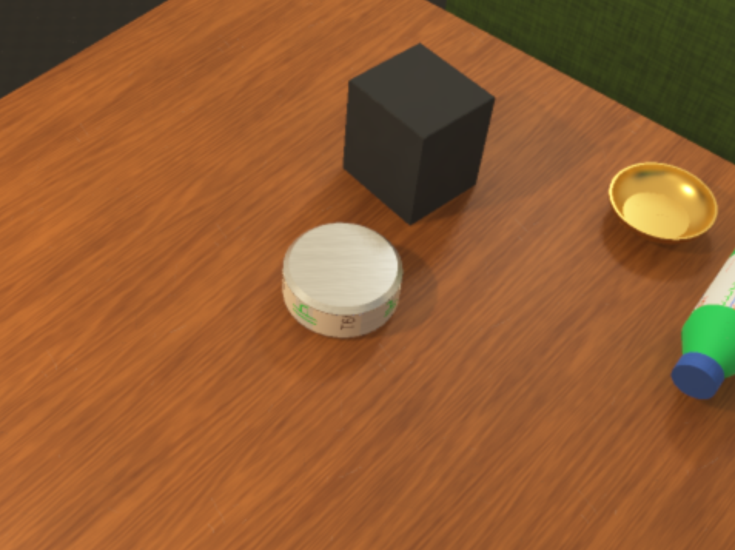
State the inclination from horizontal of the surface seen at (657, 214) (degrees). 0
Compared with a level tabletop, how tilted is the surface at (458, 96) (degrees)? 0
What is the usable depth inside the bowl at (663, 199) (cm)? 1.8
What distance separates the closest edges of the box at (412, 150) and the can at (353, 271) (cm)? 4.5
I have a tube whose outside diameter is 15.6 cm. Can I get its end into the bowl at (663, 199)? no
